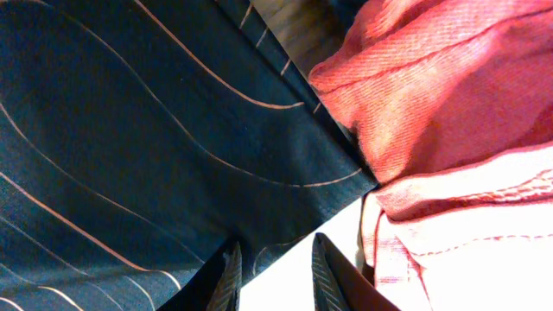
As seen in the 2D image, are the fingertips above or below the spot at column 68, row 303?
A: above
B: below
A: above
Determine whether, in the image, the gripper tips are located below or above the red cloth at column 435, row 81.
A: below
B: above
A: below
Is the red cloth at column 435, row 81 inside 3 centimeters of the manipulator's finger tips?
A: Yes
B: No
B: No
